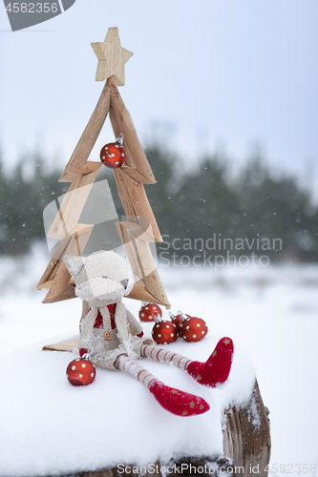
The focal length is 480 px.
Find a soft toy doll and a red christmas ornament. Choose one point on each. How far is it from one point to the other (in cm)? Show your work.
Soft toy doll: at (127, 335), depth ≈ 69.2 cm
Red christmas ornament: at (114, 154), depth ≈ 72.7 cm
Gap across the image ≈ 27.0 cm
Depth gap = 72.7 - 69.2 = 3.5 cm
Total distance = √(gap across the image² + depth gap²) = √(27.0² + 3.5²) = 27.2 cm
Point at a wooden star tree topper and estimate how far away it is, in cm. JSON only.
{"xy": [111, 57], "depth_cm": 75.2}
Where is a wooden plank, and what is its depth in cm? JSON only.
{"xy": [129, 132], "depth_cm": 76.1}
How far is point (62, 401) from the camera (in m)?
0.586
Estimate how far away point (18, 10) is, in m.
0.919
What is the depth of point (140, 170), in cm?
75.5
